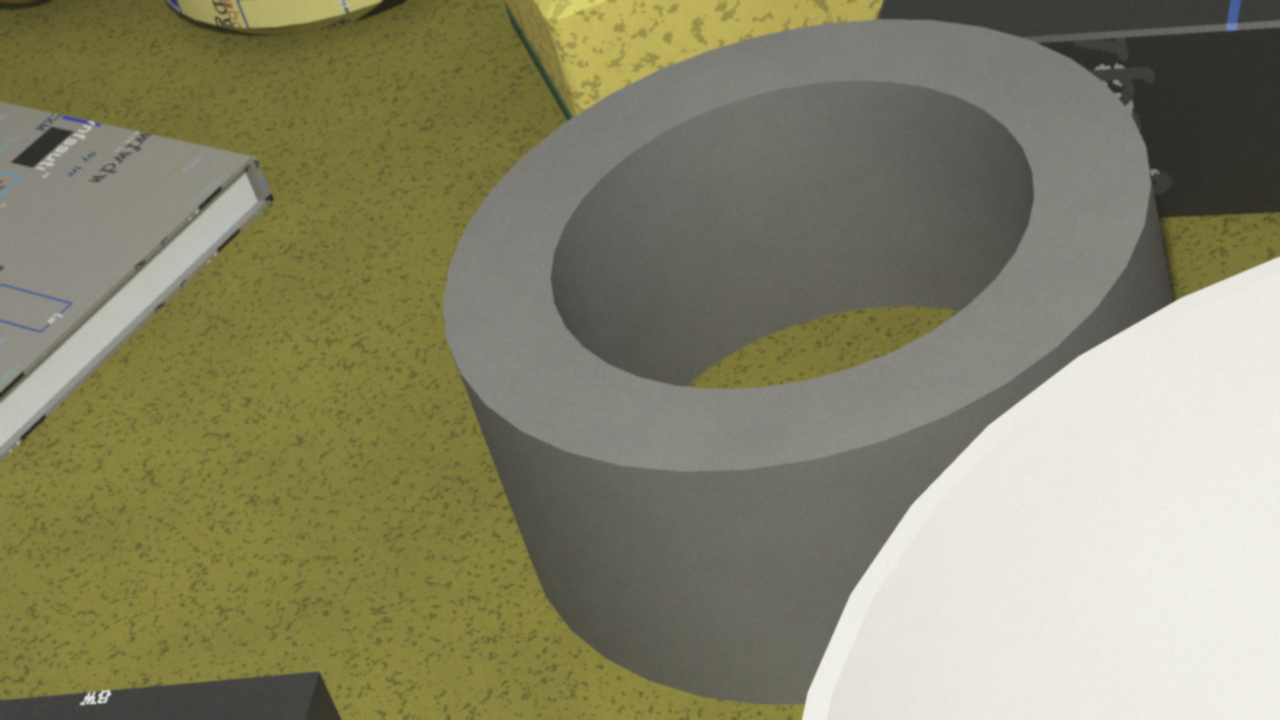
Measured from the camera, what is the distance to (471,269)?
45.1cm

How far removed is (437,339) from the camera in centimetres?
52.1

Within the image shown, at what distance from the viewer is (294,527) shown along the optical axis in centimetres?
49.0

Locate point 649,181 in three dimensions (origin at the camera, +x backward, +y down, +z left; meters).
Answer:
(-0.470, -0.029, -0.002)

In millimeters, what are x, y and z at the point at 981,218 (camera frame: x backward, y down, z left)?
(-469, -23, -56)

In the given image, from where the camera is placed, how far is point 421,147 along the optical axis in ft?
1.878

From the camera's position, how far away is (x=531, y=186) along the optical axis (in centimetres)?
46.5

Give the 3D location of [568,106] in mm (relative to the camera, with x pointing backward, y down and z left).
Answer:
(-552, -49, 14)

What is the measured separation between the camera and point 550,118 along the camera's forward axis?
569mm

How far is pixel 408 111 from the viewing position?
58.4 cm

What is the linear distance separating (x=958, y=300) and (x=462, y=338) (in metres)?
0.096

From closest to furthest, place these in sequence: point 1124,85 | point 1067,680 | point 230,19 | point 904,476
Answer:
point 1067,680, point 904,476, point 1124,85, point 230,19

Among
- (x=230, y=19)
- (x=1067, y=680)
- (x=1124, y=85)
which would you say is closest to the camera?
(x=1067, y=680)

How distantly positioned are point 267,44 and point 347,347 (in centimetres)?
11.8

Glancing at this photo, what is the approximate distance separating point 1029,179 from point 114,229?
0.651 feet

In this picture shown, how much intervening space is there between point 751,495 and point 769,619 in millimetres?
25

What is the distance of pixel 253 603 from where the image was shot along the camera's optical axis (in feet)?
1.566

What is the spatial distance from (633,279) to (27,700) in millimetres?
130

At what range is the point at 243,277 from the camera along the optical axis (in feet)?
1.814

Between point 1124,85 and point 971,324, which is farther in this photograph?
point 1124,85

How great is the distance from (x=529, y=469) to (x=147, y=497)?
110 mm

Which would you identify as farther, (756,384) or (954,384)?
(756,384)

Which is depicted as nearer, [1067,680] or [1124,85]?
[1067,680]
